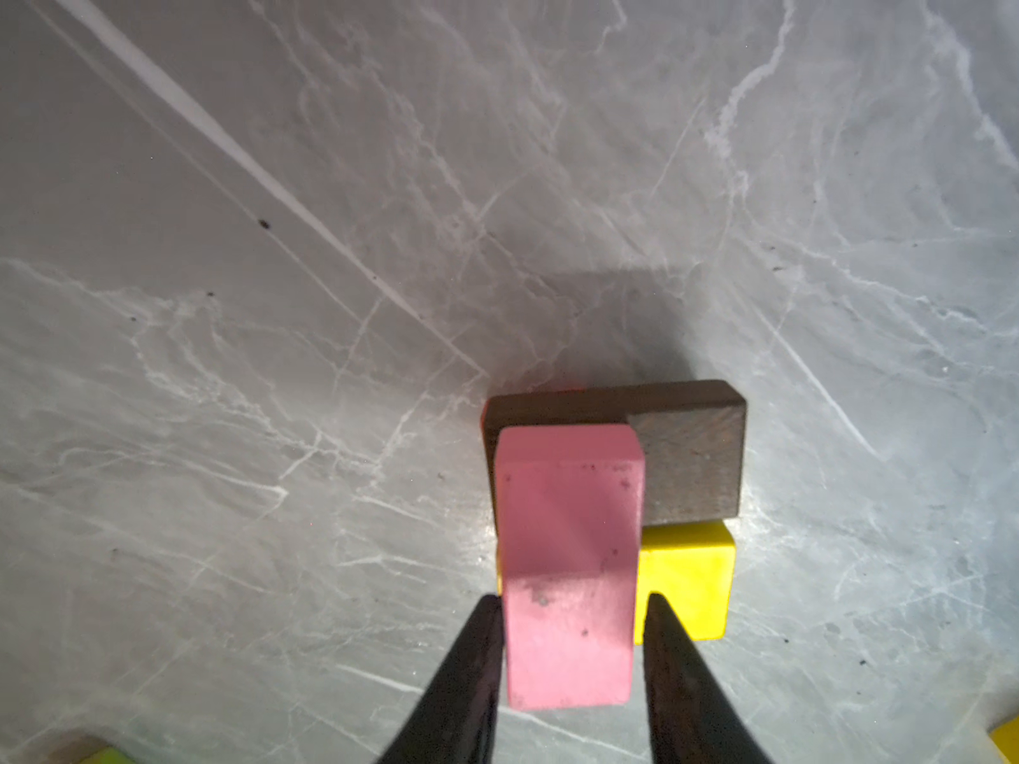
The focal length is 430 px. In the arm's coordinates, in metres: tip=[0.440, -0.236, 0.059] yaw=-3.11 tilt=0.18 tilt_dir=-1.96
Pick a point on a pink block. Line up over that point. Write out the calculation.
Pink block: at (570, 562)
Where the gripper would land: (569, 623)
Offset right in the picture ≈ 0.000 m
Offset up in the picture ≈ 0.017 m
Picture right, in the arm's axes = (cos(yaw), sin(yaw)) = (cos(-3.11), sin(-3.11)) = (-1.000, -0.032)
Picture up, in the arm's axes = (-sin(yaw), cos(yaw)) = (0.032, -1.000)
Move = offset right × picture right + offset up × picture up = 0.000 × (-1.000, -0.032) + 0.017 × (0.032, -1.000) = (0.001, -0.017) m
Goal = tip + move = (0.440, -0.236) + (0.001, -0.017) = (0.441, -0.253) m
Length of the move = √(0.001² + (-0.017)²) = 0.017 m
Lined up to begin with (within 0.02 m)? 0.017 < 0.02, so yes
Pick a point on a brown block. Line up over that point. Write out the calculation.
Brown block: at (693, 463)
Where the gripper would land: (569, 623)
Offset right in the picture ≈ 0.030 m
Offset up in the picture ≈ 0.028 m
Picture right, in the arm's axes = (cos(yaw), sin(yaw)) = (cos(-3.11), sin(-3.11)) = (-1.000, -0.032)
Picture up, in the arm's axes = (-sin(yaw), cos(yaw)) = (0.032, -1.000)
Move = offset right × picture right + offset up × picture up = 0.030 × (-1.000, -0.032) + 0.028 × (0.032, -1.000) = (-0.029, -0.029) m
Goal = tip + move = (0.440, -0.236) + (-0.029, -0.029) = (0.411, -0.265) m
Length of the move = √((-0.029)² + (-0.029)²) = 0.041 m
Lined up to begin with (within 0.02 m)? 0.041 ≥ 0.02, so no
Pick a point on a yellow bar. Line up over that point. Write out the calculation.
Yellow bar: at (688, 575)
Where the gripper would land: (569, 623)
Offset right in the picture ≈ 0.031 m
Offset up in the picture ≈ -0.002 m
Picture right, in the arm's axes = (cos(yaw), sin(yaw)) = (cos(-3.11), sin(-3.11)) = (-1.000, -0.032)
Picture up, in the arm's axes = (-sin(yaw), cos(yaw)) = (0.032, -1.000)
Move = offset right × picture right + offset up × picture up = 0.031 × (-1.000, -0.032) + (-0.002) × (0.032, -1.000) = (-0.031, 0.001) m
Goal = tip + move = (0.440, -0.236) + (-0.031, 0.001) = (0.409, -0.235) m
Length of the move = √((-0.031)² + 0.001²) = 0.031 m
Lined up to begin with (within 0.02 m)? 0.031 ≥ 0.02, so no
